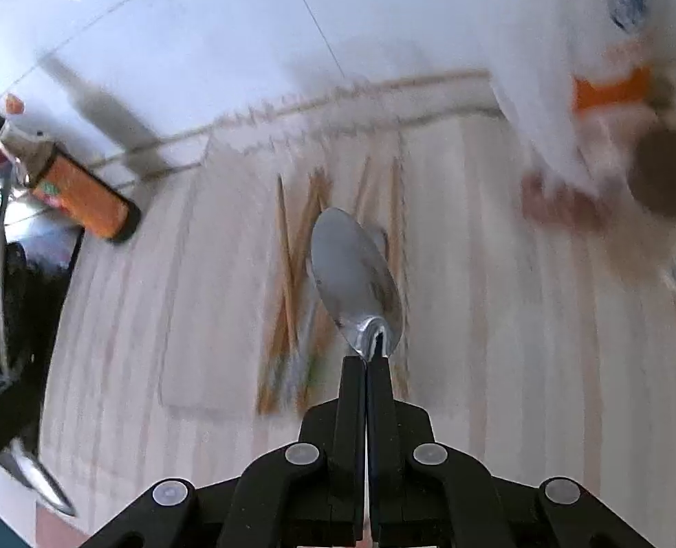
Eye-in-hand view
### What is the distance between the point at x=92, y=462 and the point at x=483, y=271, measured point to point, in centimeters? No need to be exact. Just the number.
45

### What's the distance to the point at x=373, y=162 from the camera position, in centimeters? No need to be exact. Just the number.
39

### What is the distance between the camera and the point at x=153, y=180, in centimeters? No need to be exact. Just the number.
51

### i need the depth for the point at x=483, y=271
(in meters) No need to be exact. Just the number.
0.31

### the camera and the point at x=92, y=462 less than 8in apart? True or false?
false

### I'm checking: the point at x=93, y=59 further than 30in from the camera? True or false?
false

